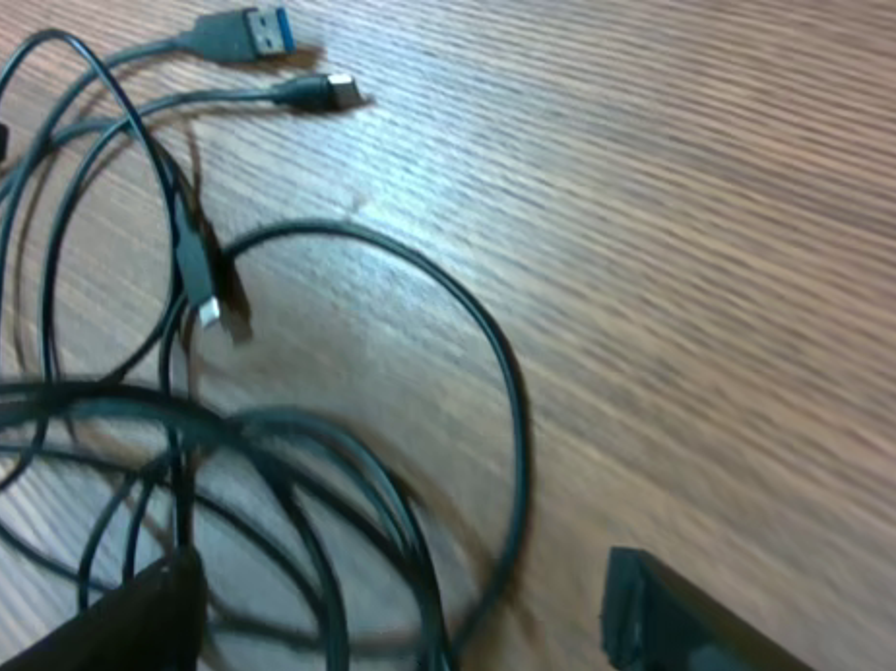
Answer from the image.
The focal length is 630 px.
the small connector plug near <311, 94> relative to the jaws, all three axes please
(1) 3 centimetres right, 6 centimetres down and 13 centimetres forward
(2) 3 centimetres left, 6 centimetres down and 13 centimetres forward
(3) 3 centimetres right, 6 centimetres up and 13 centimetres forward
(4) 3 centimetres left, 6 centimetres up and 13 centimetres forward

4

